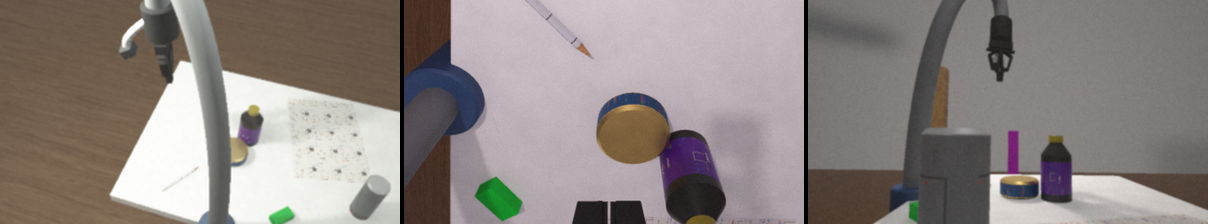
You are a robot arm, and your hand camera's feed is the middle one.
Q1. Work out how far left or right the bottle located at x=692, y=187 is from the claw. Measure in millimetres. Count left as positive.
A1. -81

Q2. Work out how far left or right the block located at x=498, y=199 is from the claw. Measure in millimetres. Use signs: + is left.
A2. +151

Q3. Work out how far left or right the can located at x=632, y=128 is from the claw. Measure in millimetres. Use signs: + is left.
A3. -23

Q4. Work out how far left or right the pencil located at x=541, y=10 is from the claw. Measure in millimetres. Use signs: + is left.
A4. +70

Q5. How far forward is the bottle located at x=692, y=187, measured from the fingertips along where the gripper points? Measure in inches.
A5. 8.2

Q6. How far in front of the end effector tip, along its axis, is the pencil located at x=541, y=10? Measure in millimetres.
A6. 279

